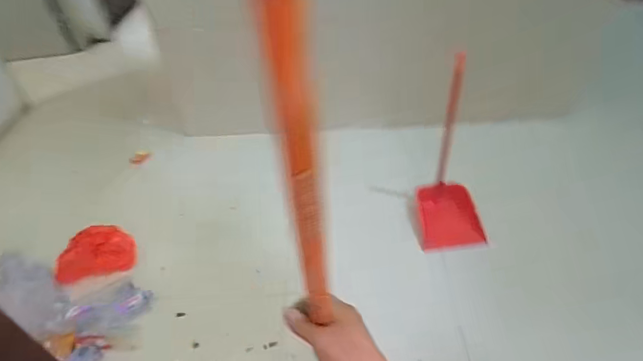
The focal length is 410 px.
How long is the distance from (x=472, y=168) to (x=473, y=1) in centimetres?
57.3

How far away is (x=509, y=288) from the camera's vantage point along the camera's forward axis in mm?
1391

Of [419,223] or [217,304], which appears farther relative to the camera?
[419,223]

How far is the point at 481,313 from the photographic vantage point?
1.348 meters

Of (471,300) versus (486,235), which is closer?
(471,300)

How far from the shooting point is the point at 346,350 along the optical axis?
384 millimetres

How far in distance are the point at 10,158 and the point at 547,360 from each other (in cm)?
236.6

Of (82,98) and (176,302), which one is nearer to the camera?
(176,302)

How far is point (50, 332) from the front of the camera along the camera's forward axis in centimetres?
138.3

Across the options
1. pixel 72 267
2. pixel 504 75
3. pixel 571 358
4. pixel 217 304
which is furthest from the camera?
pixel 72 267

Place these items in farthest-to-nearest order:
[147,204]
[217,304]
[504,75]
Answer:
[147,204] > [217,304] > [504,75]

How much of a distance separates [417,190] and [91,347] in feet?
4.265

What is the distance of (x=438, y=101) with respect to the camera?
5.014 feet

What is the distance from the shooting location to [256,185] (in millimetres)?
1535

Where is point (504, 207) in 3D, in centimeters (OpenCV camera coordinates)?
(65.1, 9.7, 145.8)

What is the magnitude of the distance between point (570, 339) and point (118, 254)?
62.13 inches

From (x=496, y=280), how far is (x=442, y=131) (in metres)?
0.576

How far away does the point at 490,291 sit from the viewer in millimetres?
1405

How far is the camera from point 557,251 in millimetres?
1315

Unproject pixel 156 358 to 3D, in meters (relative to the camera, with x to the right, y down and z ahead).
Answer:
(-0.539, 0.580, 1.342)

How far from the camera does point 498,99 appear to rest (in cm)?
131.8

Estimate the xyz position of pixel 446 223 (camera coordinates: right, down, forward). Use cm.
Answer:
(49.7, 16.9, 163.4)

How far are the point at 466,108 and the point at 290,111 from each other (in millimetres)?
658
